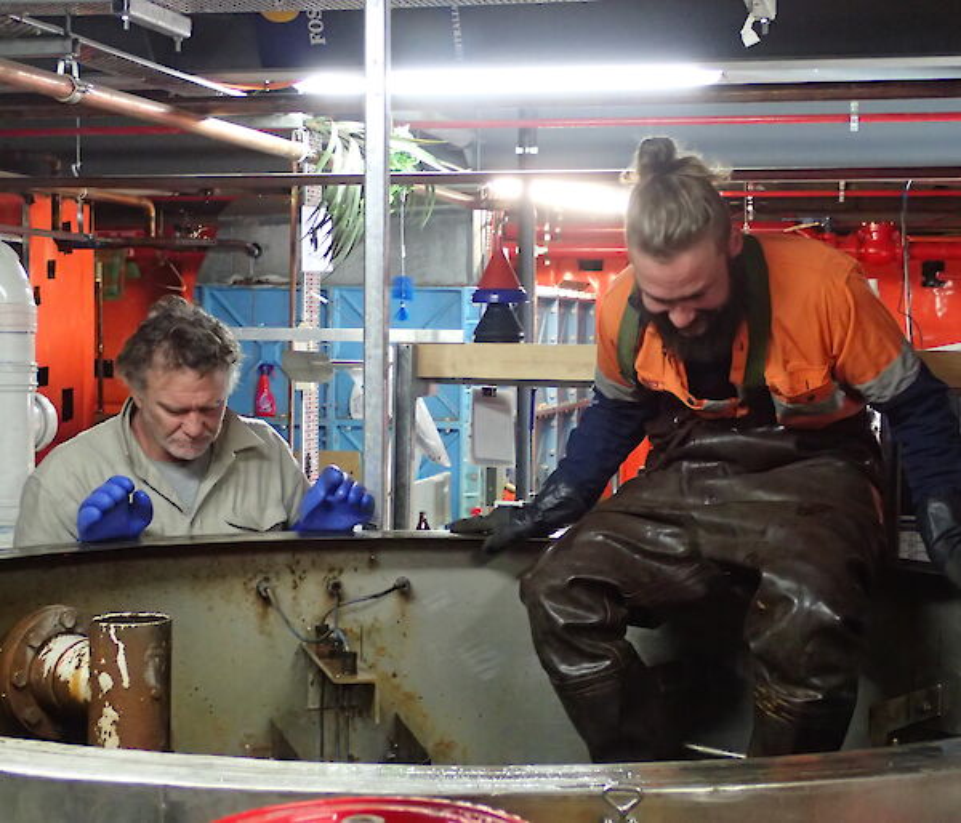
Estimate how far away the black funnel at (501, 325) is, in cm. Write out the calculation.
Opposite edges: (473, 333), (523, 333)
Real size ≈ 15.3 cm
Size in the image = 523 - 473 = 50 px
Focal length ≈ 1280 px
Depth = focal length * real size / size in the image = 1280 * 15.3 / 50 = 391.7 cm
